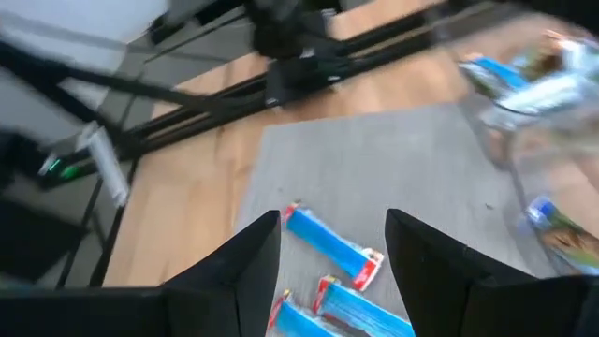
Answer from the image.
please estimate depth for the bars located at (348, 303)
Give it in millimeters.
294 mm
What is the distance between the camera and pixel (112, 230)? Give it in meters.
0.512 m
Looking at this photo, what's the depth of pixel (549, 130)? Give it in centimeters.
29.8 cm
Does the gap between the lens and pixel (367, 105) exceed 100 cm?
no
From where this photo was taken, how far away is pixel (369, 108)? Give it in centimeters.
43.2 cm
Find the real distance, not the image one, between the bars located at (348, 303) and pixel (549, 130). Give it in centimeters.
26.2 cm
